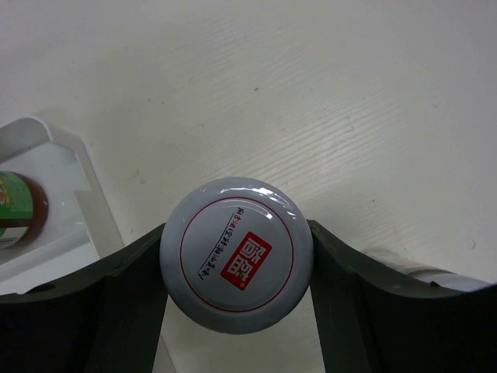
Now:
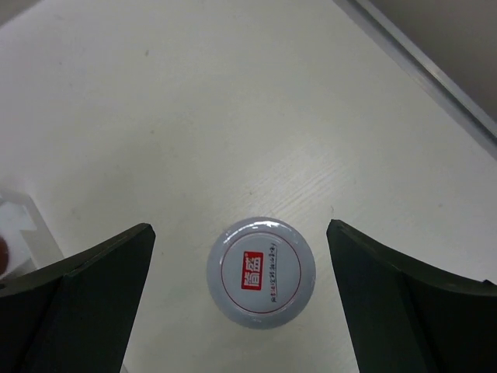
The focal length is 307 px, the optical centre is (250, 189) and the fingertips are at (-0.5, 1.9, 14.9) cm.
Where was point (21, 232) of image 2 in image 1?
[75, 192]
